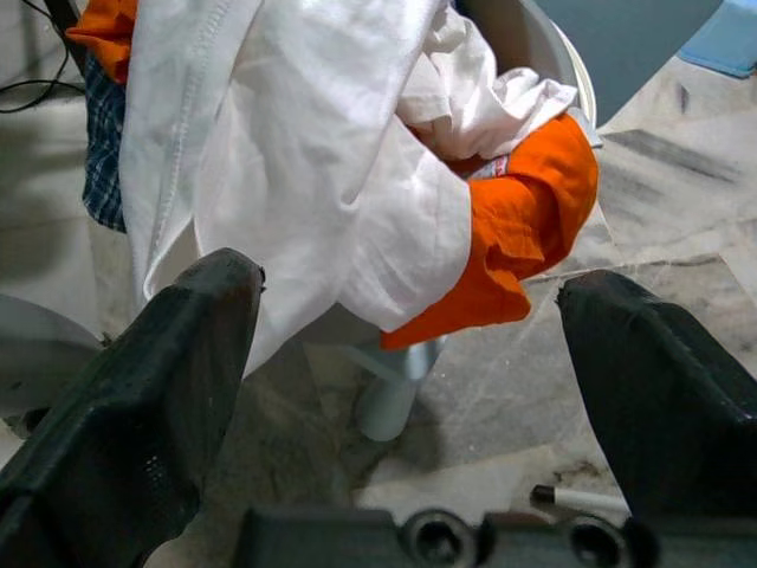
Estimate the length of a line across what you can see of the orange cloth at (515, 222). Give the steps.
Physical span ≈ 15.3 cm
Edges: (454, 330), (574, 120)
Span in pixels = √((574 - 454)² + (330 - 120)²) = 242 px
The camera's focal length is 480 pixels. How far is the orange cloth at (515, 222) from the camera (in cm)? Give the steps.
Depth = focal length · physical span / span in pixels = 480 · 15.3 / 242 = 30.3 cm
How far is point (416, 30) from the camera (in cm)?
27.5
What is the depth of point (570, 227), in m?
0.30
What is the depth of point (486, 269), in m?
0.27
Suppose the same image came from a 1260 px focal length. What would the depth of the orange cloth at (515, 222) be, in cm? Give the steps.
Depth = focal length · physical span / span in pixels = 1260 · 15.3 / 242 = 79.7 cm
